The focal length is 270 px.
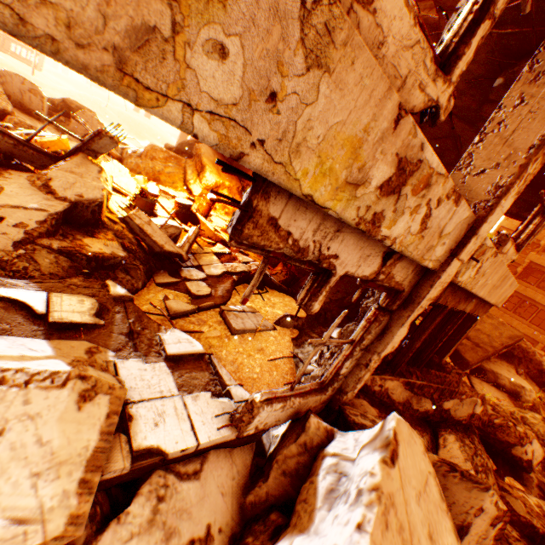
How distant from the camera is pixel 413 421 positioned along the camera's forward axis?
4.43 meters

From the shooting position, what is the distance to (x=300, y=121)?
120 centimetres

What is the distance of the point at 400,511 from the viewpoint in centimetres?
203

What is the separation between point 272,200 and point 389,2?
1.01m

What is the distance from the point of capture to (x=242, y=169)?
15.4 metres

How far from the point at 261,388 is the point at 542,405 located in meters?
11.9

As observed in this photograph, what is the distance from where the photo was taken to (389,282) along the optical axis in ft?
9.15

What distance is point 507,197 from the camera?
111 inches

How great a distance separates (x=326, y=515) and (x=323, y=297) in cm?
173

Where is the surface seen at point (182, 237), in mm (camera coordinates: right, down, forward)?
(-2537, -998, 7695)

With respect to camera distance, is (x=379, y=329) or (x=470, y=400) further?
(x=470, y=400)

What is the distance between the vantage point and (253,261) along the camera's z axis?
290 inches

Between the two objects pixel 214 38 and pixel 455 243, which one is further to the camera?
pixel 455 243

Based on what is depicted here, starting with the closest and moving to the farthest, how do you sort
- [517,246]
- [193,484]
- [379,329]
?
[193,484] < [379,329] < [517,246]

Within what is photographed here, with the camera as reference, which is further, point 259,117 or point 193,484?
point 193,484

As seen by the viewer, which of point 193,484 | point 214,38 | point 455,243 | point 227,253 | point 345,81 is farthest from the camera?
point 227,253

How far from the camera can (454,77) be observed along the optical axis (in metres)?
1.72

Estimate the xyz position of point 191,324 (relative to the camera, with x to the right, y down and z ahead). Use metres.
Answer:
(-1.45, 0.93, 4.86)

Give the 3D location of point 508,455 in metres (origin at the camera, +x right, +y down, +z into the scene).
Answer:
(4.20, 3.25, 4.85)

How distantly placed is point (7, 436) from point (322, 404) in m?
3.17

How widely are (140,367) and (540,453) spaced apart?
698 cm

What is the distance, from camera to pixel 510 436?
475cm

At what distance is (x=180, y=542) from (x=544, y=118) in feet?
16.2
